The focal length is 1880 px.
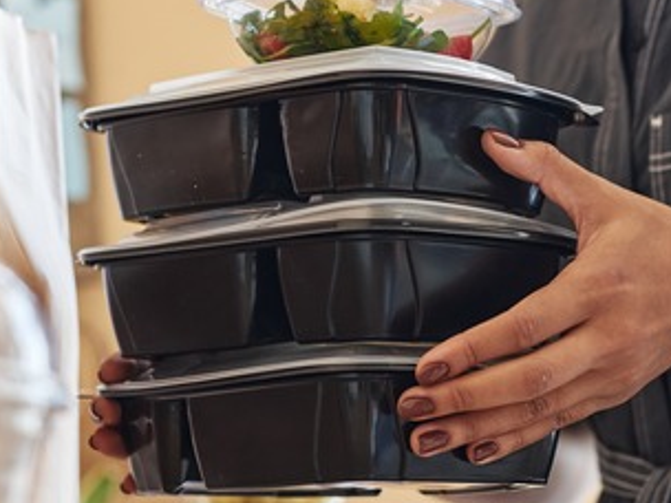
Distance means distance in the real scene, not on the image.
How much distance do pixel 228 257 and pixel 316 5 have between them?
5.6 inches

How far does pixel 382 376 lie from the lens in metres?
0.93

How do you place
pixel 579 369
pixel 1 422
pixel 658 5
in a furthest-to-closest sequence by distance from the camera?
pixel 658 5, pixel 579 369, pixel 1 422

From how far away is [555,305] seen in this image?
2.98 feet

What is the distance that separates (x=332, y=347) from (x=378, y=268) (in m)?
0.05

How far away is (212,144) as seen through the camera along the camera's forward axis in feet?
3.28

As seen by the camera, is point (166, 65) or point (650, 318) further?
point (166, 65)

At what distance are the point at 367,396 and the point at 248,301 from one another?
0.31 ft

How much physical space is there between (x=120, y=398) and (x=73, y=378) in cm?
6

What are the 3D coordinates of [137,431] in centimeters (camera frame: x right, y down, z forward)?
(-11, 10, 107)

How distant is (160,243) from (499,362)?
209 mm

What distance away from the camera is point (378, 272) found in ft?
3.05

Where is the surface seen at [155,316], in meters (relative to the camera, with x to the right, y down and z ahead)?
(-0.10, 0.04, 1.02)

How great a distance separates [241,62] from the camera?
285cm

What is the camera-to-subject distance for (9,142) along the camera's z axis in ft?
3.50

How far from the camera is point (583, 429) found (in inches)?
56.6

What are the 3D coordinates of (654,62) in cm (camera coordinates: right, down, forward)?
(22, -13, 127)

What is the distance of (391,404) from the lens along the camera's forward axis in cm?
93

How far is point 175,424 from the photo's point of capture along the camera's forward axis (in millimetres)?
1024

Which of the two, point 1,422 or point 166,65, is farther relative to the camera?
point 166,65

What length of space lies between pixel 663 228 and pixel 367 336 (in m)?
0.16

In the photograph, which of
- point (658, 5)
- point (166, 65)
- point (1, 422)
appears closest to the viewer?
point (1, 422)
